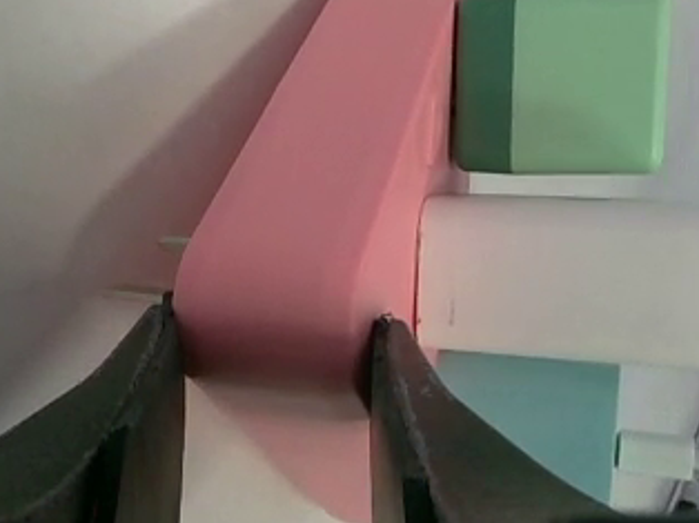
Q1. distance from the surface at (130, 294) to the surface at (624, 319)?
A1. 0.10 m

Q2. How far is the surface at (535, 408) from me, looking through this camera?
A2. 0.21 m

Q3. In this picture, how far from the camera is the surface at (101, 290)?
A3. 0.17 m

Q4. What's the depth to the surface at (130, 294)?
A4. 0.17 m

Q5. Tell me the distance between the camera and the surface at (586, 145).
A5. 0.19 m

